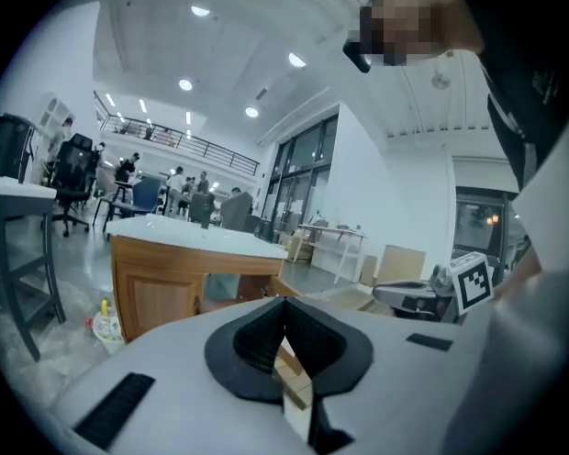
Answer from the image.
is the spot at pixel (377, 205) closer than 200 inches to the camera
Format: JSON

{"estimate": true}

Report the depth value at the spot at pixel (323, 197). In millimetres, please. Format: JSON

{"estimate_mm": 3598}

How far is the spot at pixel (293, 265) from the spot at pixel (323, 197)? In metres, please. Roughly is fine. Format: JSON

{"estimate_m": 2.08}

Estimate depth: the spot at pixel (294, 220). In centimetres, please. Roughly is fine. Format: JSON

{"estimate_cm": 434}

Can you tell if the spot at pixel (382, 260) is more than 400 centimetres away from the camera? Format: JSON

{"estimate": false}

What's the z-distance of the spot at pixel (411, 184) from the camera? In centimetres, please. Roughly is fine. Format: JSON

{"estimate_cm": 174}

